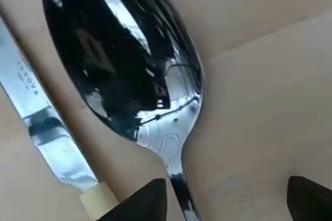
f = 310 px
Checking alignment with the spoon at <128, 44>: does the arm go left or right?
Left

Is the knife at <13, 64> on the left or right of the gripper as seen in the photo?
Left

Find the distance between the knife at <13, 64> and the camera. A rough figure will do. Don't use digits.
Four inches

